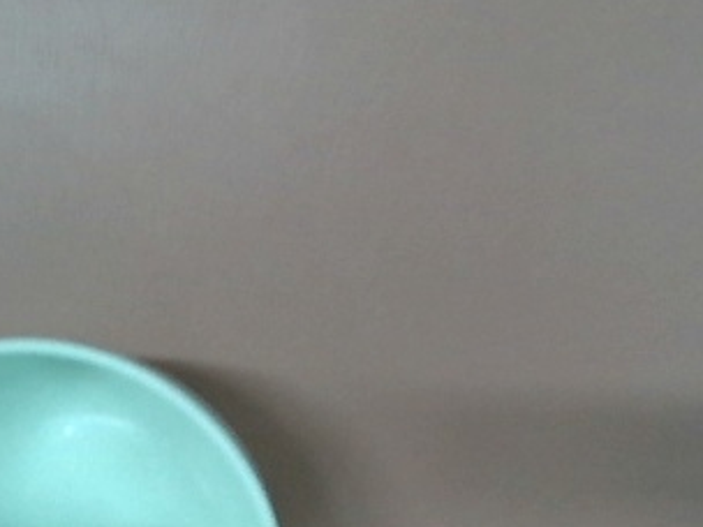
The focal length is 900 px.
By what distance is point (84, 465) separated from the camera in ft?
0.940

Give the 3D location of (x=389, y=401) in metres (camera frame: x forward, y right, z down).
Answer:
(0.281, 0.012, 0.044)

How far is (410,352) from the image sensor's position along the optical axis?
0.280m

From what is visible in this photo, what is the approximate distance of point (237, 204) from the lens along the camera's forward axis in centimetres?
28.1

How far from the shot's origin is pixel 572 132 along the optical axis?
273 millimetres

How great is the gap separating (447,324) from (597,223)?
0.055 meters

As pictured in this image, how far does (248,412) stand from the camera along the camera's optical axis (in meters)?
0.284

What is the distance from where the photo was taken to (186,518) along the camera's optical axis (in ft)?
0.934

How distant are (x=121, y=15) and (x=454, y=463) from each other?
17.4 cm

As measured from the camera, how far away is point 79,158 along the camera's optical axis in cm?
28.3

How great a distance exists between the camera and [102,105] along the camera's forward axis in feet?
0.924

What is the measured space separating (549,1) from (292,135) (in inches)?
3.40

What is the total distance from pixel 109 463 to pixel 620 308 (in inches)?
6.66

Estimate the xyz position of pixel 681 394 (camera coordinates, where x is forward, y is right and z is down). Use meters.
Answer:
(0.276, 0.102, 0.040)

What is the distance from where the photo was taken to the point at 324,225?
0.917 feet

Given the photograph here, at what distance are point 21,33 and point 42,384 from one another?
110 millimetres

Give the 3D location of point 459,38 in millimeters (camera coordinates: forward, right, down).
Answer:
(274, 32, -68)

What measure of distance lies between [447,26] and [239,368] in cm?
12.3
